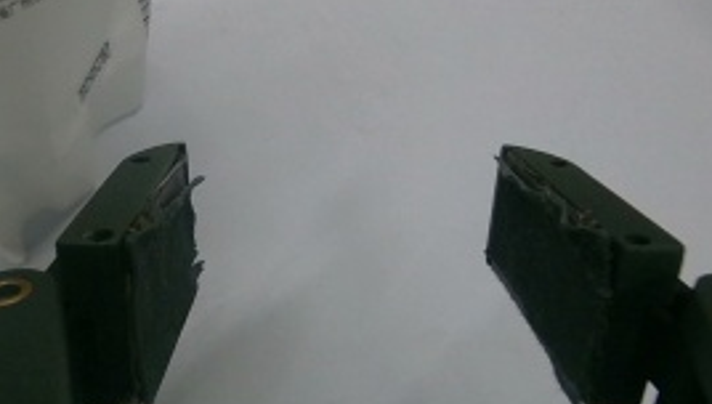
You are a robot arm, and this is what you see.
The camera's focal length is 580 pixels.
Pixel (184, 291) and pixel (147, 91): distance? (Unit: cm) -> 8.8 cm
Would you say pixel (498, 328) sits under 30 cm away from the camera? Write 1 for yes and 0 for no. -> 1
i need the depth for pixel (527, 174)
(Unit: cm) -> 9.9 cm
Estimate the distance from the camera to pixel (492, 136). (Unit: cm) -> 19.0 cm
I need the actual distance from pixel (522, 33) to pixel (498, 328), not the on-screen one. (Unit: cm) -> 12.9 cm
Pixel (431, 229) to pixel (492, 136), how far? (Unit: cm) -> 4.6 cm
